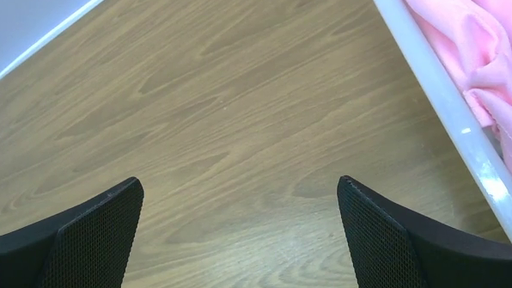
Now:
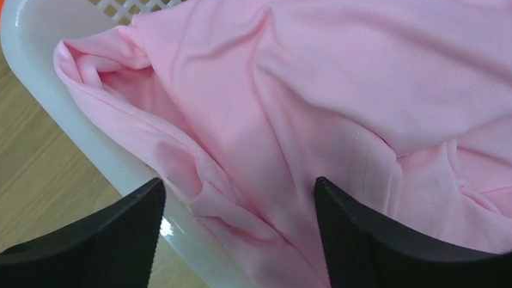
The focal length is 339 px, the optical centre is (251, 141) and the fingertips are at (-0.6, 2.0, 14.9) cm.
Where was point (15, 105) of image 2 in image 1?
[296, 29]
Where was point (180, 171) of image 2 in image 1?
[475, 44]
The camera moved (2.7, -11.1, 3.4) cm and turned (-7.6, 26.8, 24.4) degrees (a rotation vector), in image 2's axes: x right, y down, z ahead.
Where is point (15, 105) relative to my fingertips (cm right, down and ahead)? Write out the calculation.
Same point in image 1: (296, 29)
Lens distortion: small
Corrected for the turn = (296, 29) rotated by (7.6, -26.8, -24.4) degrees = (65, -9)
Disparity in y = -9 - 105 = -114 px
Pixels from centre = -9 - 141 = -150 px
Depth = (focal length * move down - pixels from centre * move ahead) / disparity = (339 * (-11.1) - (-150) * 3.4) / (-114) = (-3762.9 - (-510)) / (-114) = -3252.9 / (-114) = 28.5 cm
Right of the camera ~ -20.2 cm
Down from the camera ~ -3.1 cm
Offset = (right, down, depth) - fingertips = (-20.2, -3.1, 28.5) - (-0.6, 2.0, 14.9) = (-19.6, -5.1, 13.6) cm
Between the fingers? no
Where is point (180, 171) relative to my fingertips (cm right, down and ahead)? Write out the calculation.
Same point in image 1: (475, 44)
Lens distortion: small
Corrected for the turn = (475, 44) rotated by (7.6, -26.8, -24.4) degrees = (240, -35)
Disparity in y = -35 - 171 = -206 px
Pixels from centre = -35 - 141 = -176 px
Depth = (focal length * move down - pixels from centre * move ahead) / disparity = (339 * (-11.1) - (-176) * 3.4) / (-206) = (-3762.9 - (-598.4)) / (-206) = -3164.5 / (-206) = 15.4 cm
Right of the camera = (x - centre x) * depth / focal length = (180 - 251) * 15.4 / 339 = -3.2 cm
Down from the camera = (y - centre y) * depth / focal length = (171 - 141) * 15.4 / 339 = 1.4 cm
Offset = (right, down, depth) - fingertips = (-3.2, 1.4, 15.4) - (-0.6, 2.0, 14.9) = (-2.6, -0.6, 0.5) cm
Between the fingers? maybe
